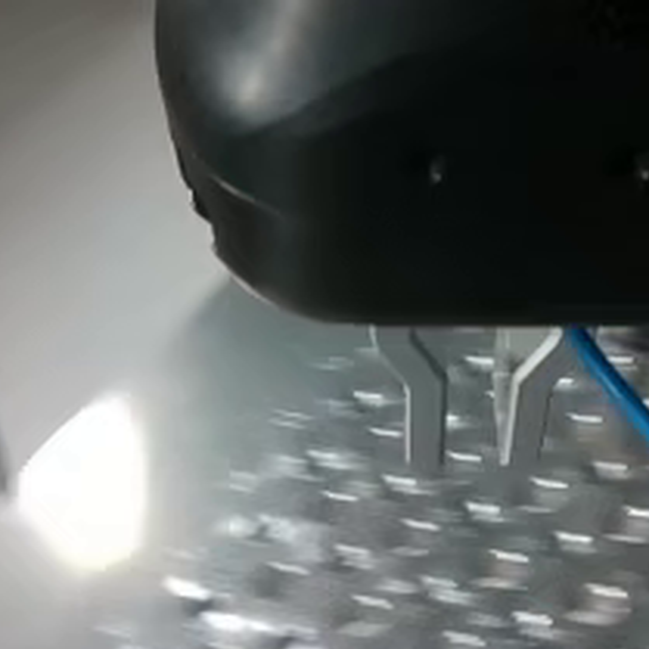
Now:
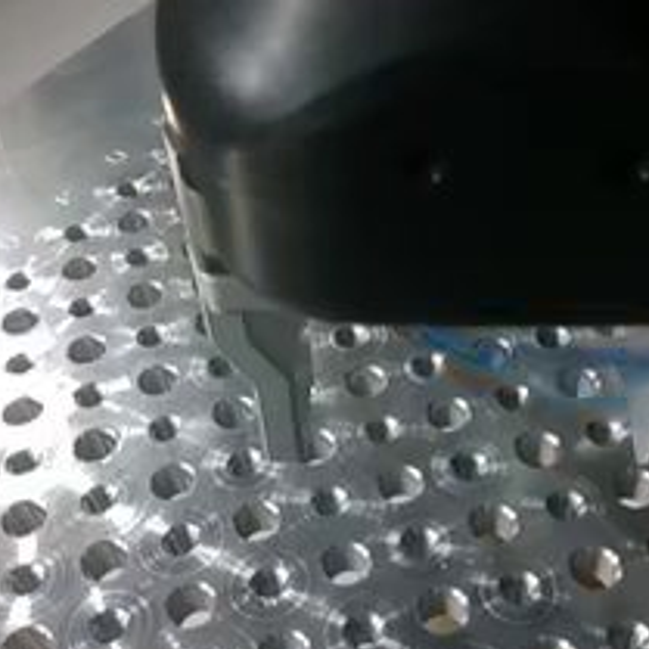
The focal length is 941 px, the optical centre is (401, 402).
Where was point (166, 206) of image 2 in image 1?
hidden
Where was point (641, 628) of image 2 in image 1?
out of view
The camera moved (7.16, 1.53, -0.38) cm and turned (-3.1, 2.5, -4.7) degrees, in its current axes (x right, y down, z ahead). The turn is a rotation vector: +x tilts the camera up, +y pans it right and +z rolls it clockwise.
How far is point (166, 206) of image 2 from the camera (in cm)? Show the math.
Same point in image 1: hidden, so can't triangulate
Depth ≈ 24.4 cm
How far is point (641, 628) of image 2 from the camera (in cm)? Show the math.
Same point in image 1: out of view, so can't triangulate
Depth ≈ 16.1 cm
